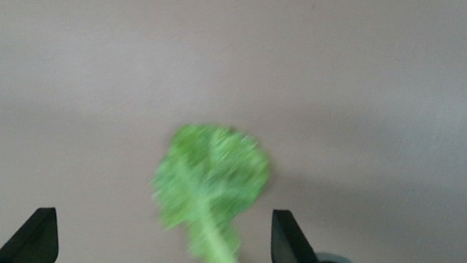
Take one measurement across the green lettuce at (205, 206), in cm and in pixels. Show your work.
Physical size ≈ 14.7 cm
Opposite edges: (197, 258), (219, 126)
Size in pixels = √((219 - 197)² + (258 - 126)²) = 134 px
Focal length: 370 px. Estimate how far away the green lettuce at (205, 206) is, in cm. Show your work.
Depth = focal length × physical size / size in pixels = 370 × 14.7 / 134 = 40.6 cm
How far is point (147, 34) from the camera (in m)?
0.41
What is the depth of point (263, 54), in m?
0.39
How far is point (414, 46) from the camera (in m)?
0.37
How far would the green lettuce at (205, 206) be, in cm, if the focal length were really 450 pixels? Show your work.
Depth = focal length × physical size / size in pixels = 450 × 14.7 / 134 = 49.4 cm
